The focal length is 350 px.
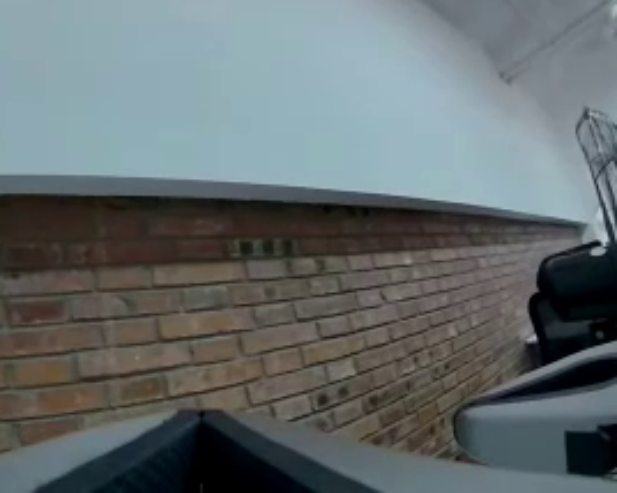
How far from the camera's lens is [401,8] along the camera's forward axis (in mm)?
2051

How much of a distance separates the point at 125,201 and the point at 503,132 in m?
2.584

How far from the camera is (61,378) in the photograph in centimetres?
51.3

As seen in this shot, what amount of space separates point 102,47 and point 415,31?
6.559ft

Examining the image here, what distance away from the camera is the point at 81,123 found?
534mm

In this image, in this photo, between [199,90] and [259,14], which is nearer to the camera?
[199,90]

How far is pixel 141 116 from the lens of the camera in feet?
2.046

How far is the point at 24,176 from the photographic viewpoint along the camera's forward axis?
1.474 ft

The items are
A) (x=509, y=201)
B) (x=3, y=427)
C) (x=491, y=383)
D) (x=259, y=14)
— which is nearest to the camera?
(x=3, y=427)

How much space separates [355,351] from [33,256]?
0.876 metres

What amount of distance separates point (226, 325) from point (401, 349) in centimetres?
64.1

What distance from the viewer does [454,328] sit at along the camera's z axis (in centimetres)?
141.4

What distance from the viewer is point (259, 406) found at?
77.0cm

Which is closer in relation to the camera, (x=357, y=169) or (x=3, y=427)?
(x=3, y=427)

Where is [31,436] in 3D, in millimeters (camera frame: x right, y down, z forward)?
(-472, 360, 445)

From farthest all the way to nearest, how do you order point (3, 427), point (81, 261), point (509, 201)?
point (509, 201)
point (81, 261)
point (3, 427)

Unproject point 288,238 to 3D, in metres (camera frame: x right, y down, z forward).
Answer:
(-0.053, -0.023, 0.987)

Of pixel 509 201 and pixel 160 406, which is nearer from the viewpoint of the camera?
pixel 160 406

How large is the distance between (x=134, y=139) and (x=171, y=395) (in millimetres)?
535

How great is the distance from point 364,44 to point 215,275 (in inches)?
47.66

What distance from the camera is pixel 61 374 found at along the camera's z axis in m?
0.515

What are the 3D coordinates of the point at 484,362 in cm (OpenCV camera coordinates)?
(78.5, 49.5, 150.8)

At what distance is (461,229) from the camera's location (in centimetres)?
171.6
